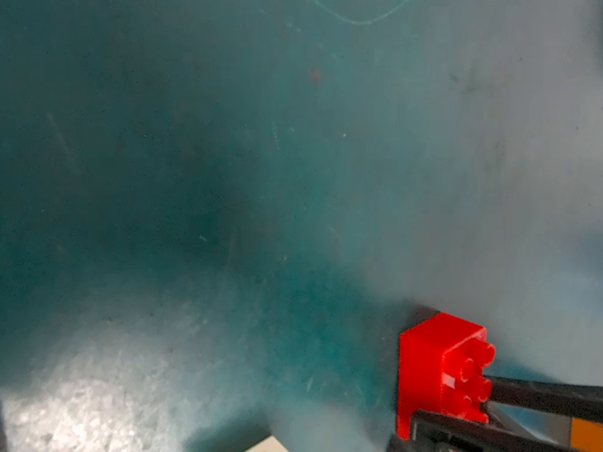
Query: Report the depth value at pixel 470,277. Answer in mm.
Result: 220 millimeters
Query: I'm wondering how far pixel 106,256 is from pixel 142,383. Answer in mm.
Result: 38 millimeters
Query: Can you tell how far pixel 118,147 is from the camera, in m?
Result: 0.093 meters
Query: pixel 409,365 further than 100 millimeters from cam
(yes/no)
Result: Yes
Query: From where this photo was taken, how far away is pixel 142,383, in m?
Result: 0.107 meters
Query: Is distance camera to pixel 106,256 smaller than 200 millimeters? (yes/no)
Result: Yes
